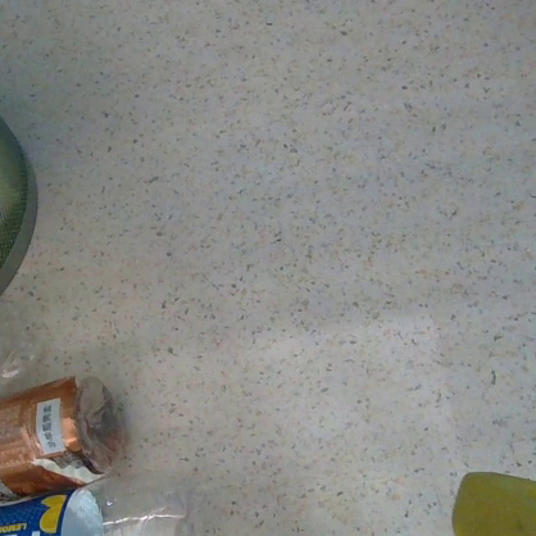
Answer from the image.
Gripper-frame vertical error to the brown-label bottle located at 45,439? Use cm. Down: 9.9 centimetres.
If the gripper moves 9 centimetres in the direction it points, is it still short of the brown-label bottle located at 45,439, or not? Yes.
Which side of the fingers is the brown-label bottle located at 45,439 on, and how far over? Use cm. Left: 8.0 centimetres.
